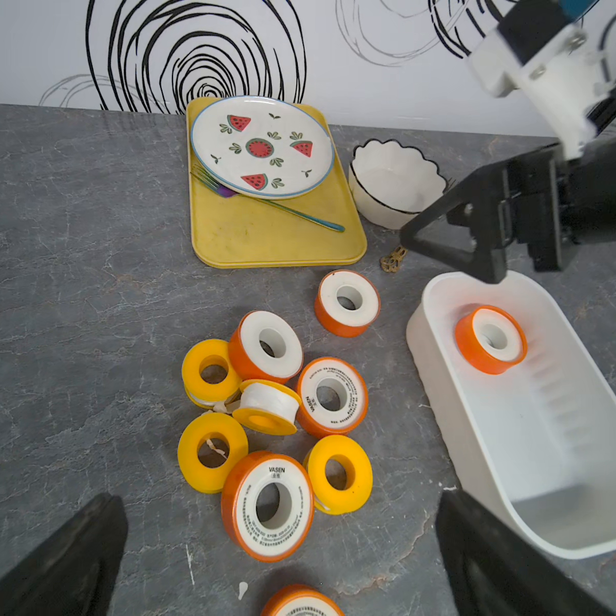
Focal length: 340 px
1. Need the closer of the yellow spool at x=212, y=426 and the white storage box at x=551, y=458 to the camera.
yellow spool
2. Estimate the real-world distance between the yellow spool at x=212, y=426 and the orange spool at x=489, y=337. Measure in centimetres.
33.3
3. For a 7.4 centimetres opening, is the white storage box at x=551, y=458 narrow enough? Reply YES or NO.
NO
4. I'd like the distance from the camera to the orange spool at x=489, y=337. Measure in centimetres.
40.8
